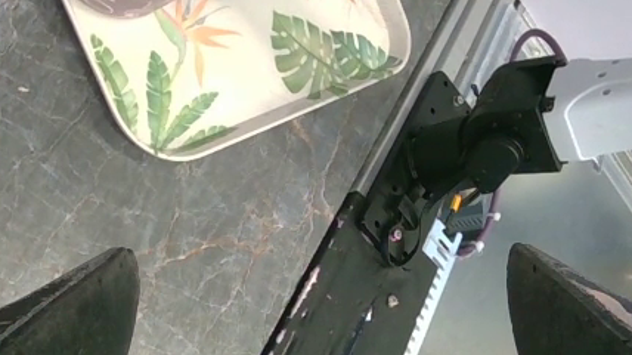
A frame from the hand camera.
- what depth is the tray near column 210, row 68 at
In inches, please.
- Approx. 18 inches
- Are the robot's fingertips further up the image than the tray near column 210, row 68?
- No
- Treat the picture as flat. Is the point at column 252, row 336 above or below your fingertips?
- Below
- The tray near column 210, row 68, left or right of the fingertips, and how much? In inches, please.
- Left 3 inches
